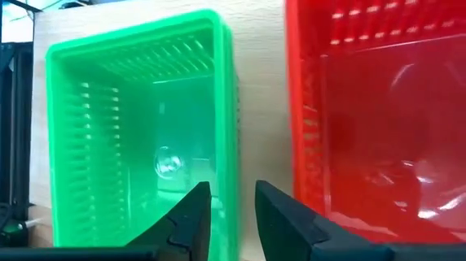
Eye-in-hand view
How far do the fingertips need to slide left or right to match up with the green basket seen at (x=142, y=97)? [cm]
It's 6.5 cm left.
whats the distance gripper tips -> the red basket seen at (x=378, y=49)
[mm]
About 113 mm straight-line.
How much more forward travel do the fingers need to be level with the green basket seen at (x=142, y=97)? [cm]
11.9 cm along the approach axis.
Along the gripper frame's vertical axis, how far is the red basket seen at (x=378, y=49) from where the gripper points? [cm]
It's 5.6 cm up.
